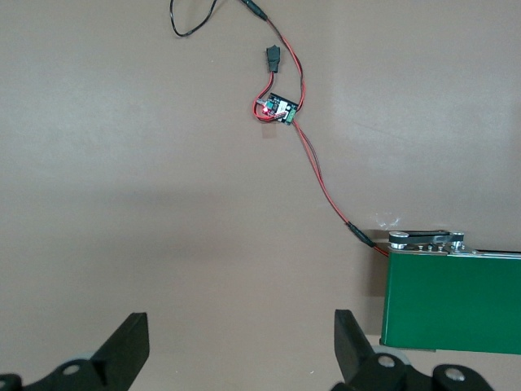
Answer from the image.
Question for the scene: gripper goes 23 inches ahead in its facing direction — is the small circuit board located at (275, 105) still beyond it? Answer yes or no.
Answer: No.
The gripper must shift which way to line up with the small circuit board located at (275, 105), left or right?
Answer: Right.
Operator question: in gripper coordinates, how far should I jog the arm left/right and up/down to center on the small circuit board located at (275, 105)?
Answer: Right: 1.2 inches, up: 7.1 inches.
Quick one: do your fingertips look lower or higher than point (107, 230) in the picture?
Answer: Lower.
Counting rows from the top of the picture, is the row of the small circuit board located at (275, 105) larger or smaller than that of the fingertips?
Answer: Smaller.
